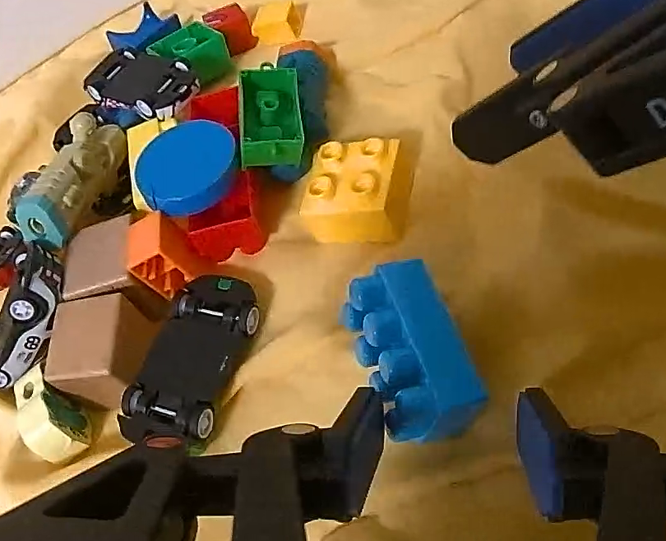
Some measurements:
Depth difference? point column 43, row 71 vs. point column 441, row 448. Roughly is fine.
about 18 centimetres
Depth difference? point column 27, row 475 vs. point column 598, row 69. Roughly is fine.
about 8 centimetres
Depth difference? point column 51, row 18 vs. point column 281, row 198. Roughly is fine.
about 10 centimetres
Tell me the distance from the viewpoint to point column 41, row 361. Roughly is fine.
about 22 centimetres
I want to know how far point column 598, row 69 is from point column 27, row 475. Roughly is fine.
about 21 centimetres
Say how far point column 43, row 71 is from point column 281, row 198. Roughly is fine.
about 22 centimetres
